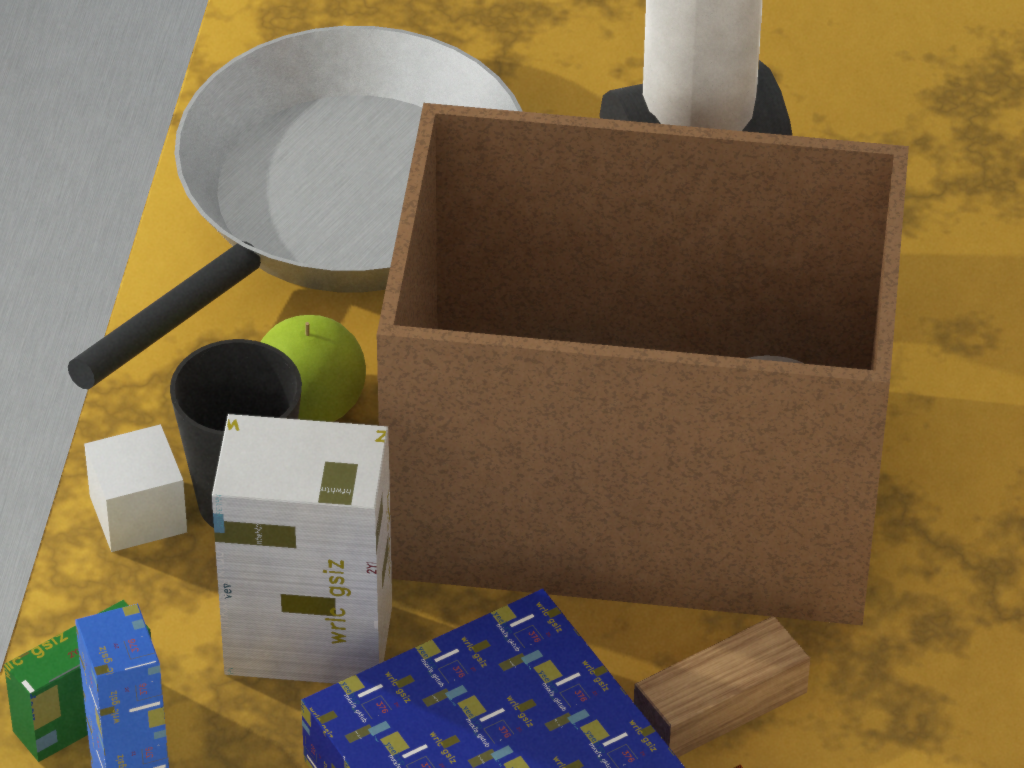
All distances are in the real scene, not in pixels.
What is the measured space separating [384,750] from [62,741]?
0.678ft

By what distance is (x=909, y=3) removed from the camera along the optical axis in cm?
287.0

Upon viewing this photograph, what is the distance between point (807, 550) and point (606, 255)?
24.4cm

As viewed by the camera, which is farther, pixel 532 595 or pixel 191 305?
pixel 191 305

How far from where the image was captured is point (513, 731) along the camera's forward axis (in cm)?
234.1

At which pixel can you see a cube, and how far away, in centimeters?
(136, 488), 248.1 centimeters

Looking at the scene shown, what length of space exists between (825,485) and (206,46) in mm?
673

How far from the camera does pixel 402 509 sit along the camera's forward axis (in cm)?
244.8

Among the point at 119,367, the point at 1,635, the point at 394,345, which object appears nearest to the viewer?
the point at 394,345

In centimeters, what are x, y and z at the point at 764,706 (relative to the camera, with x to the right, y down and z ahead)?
(15.3, 19.5, 242.0)

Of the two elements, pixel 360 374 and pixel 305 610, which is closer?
pixel 305 610

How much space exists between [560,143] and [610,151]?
0.031m

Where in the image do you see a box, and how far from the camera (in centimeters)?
(303,548), 234.9 centimeters

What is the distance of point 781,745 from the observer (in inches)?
94.90

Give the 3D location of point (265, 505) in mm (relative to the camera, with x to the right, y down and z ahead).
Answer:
(-143, 71, 2324)

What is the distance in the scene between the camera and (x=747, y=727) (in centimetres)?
242.0

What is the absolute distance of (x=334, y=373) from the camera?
254.1 centimetres

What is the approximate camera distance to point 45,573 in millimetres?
2499

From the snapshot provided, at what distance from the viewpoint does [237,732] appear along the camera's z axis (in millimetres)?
2414
